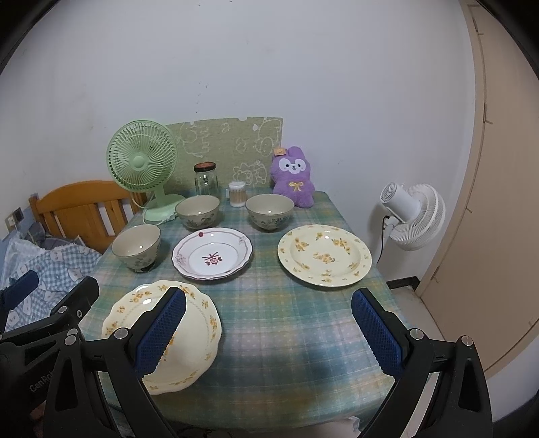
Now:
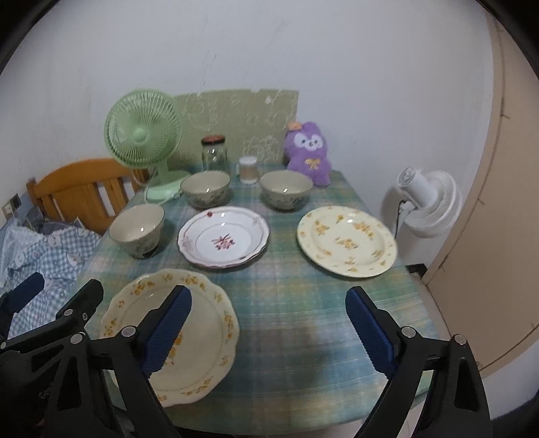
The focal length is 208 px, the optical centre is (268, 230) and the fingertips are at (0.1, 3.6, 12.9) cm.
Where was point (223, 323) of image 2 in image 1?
[209, 325]
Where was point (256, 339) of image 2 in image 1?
[238, 341]
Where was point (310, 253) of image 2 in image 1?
[287, 267]
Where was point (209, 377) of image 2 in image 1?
[195, 370]
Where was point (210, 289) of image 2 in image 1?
[198, 297]
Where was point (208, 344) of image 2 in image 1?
[195, 342]
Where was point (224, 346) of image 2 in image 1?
[209, 344]
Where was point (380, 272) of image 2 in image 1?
[353, 281]
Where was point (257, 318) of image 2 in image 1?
[239, 323]
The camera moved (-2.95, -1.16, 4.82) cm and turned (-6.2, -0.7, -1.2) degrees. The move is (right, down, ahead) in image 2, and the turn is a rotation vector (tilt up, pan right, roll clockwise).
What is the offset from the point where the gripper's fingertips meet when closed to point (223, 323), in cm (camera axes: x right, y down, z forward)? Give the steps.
Match in image 1: (209, 325)
Lens distortion: too large to triangulate
Depth: about 25.6 cm
Right of the camera: about -6.1 cm
Down from the camera: about 12.4 cm
From the fingertips = (right, down, depth) - fingertips = (-6.1, 12.4, 25.6) - (0.1, 3.6, 12.9) = (-6.2, 8.8, 12.7) cm
If I closed now, would that point be between the fingertips? no
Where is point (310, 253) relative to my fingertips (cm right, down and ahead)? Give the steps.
Match in image 1: (287, 267)
Lens distortion: small
Without the rotation = (287, 267) rotated by (6.2, 0.7, 1.2) degrees = (289, 245)
Disparity in x = 289 - 310 = -21 px
Pixels from centre = 289 - 268 = 21 px
Depth = (focal length * move right - pixels from centre * move ahead) / disparity = (208 * (-2.95) - 21 * 4.82) / (-21) = (-613.6 - 101.22) / (-21) = -714.82 / (-21) = 34.0 cm
Right of the camera = (x - centre x) * depth / focal length = (310 - 268) * 34.0 / 208 = 6.9 cm
Down from the camera = (y - centre y) * depth / focal length = (253 - 230) * 34.0 / 208 = 3.8 cm
From the fingertips = (right, down, depth) - fingertips = (6.9, 3.8, 34.0) - (0.1, 3.6, 12.9) = (6.8, 0.2, 21.1) cm
If I closed now, would that point be between the fingertips? no
